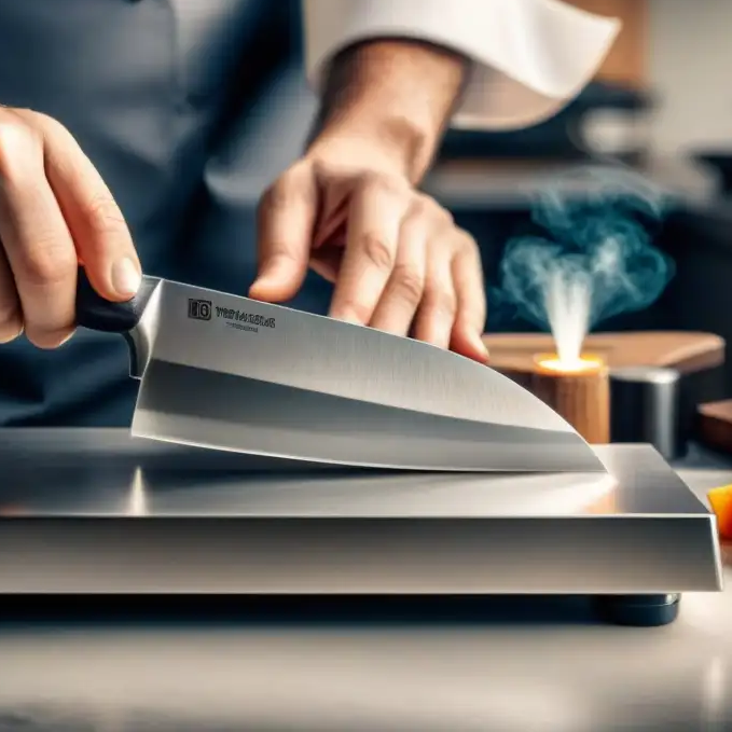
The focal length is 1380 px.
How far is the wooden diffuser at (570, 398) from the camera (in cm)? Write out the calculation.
Edge pixels: (591, 354), (591, 443)
Physical size ≈ 6.4 cm
Size in pixels = 443 - 354 = 89 px
Depth = focal length * physical size / size in pixels = 1380 * 6.4 / 89 = 99.2 cm
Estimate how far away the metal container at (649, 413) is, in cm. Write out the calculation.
Edge pixels: (665, 367), (666, 459)
Physical size ≈ 7.2 cm
Size in pixels = sqrt((666 - 665)^2 + (459 - 367)^2) = 92 px
Depth = focal length * physical size / size in pixels = 1380 * 7.2 / 92 = 108.0 cm
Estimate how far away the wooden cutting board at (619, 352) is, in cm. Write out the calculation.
Edge pixels: (488, 352), (725, 352)
Physical size ≈ 20.8 cm
Size in pixels = 725 - 488 = 237 px
Depth = focal length * physical size / size in pixels = 1380 * 20.8 / 237 = 121.1 cm
